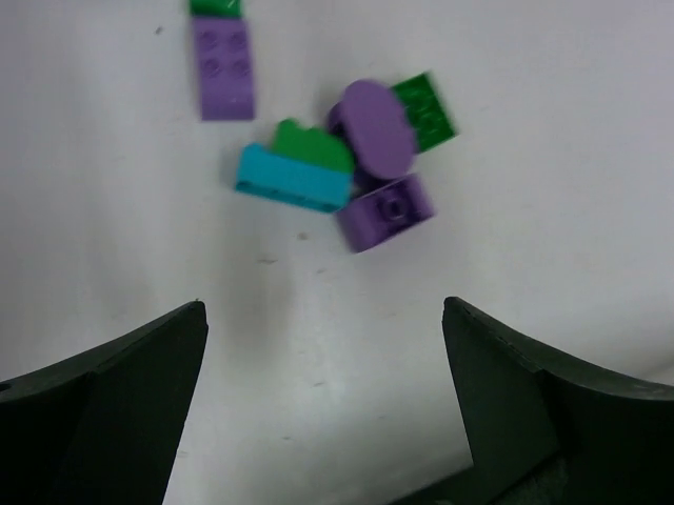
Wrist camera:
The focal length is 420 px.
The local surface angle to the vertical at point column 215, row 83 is 87 degrees.
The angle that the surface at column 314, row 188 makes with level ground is 3 degrees.
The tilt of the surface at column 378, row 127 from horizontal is 0 degrees.
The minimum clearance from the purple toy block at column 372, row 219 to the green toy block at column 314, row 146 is 1.6 cm.
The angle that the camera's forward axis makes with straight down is 19 degrees.
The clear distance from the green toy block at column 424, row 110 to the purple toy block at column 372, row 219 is 1.5 cm.
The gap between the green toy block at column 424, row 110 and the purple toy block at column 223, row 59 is 9.1 cm.
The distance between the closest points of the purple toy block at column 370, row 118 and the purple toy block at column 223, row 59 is 4.6 cm.
